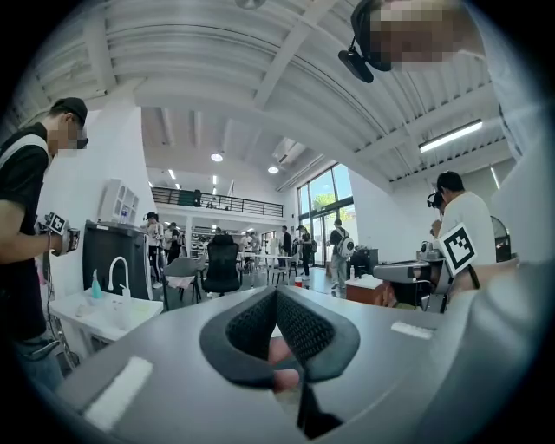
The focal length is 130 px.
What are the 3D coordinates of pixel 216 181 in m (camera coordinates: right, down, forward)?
(-3.172, -2.077, 6.327)

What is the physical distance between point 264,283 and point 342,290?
1.902m

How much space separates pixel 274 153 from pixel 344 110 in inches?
182.17

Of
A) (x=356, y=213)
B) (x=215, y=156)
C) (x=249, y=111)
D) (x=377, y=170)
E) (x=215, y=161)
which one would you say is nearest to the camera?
(x=249, y=111)

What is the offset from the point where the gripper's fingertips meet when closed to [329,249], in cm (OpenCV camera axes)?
(217.9, 110.9, 501.3)

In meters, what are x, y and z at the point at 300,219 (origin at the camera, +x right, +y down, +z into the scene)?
(1.213, -0.075, 6.690)

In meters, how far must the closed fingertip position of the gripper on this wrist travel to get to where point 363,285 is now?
1.686

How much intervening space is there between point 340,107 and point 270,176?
21.226 feet

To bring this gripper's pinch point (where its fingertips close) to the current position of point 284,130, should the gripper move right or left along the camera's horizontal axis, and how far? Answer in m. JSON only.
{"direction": "right", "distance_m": 0.077}

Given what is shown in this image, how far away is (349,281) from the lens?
4.912ft

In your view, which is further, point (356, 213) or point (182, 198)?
point (182, 198)

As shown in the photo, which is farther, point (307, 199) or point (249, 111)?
point (307, 199)

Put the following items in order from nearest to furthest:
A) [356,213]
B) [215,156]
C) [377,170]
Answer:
[377,170] < [356,213] < [215,156]

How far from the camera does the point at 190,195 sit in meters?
5.417

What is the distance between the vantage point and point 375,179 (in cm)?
244.5

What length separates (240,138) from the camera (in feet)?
16.939

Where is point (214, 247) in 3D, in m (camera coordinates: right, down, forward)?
(-0.995, 0.421, 1.949)

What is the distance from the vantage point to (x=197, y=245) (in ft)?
18.496

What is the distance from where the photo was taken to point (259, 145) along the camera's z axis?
559.6cm

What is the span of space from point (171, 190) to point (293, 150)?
5.825m

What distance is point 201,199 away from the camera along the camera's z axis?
5.744m

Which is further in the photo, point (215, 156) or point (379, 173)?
point (215, 156)

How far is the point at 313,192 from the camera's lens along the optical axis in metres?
6.169

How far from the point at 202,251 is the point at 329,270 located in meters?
5.611

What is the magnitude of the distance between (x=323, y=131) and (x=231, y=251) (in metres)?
2.300

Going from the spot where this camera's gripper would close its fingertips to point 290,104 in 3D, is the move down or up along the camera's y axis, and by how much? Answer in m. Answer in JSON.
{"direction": "up", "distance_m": 1.429}

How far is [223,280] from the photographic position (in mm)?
1722
